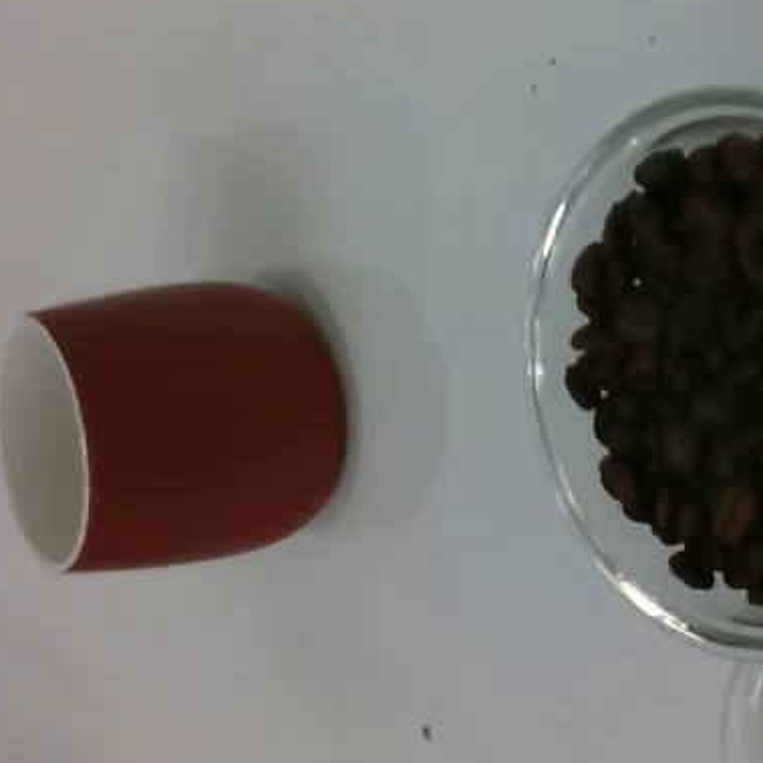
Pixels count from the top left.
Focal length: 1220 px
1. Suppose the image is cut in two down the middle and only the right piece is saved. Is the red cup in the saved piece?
No.
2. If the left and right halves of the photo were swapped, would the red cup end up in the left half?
No.
